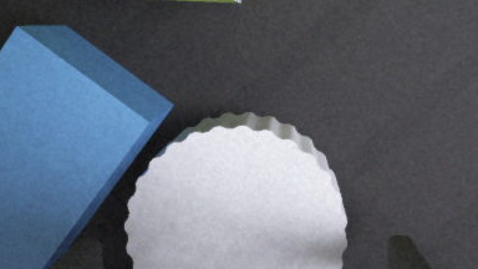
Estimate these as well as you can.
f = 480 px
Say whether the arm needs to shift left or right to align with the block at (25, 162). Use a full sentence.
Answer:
To grasp the block at (25, 162), the jaws have to slide left.
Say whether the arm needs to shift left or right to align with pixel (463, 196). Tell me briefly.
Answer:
To grasp pixel (463, 196), the jaws have to slide right.
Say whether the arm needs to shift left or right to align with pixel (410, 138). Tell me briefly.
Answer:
To grasp pixel (410, 138), the jaws have to slide right.
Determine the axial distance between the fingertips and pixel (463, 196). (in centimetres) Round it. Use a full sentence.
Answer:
Along the tool axis, pixel (463, 196) sits beyond the tool tip by 2 cm.
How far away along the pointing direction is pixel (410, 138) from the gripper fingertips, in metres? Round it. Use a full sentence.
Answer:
Counting only the direction the gripper points, pixel (410, 138) is ahead of the jaw tips by 0.02 m.
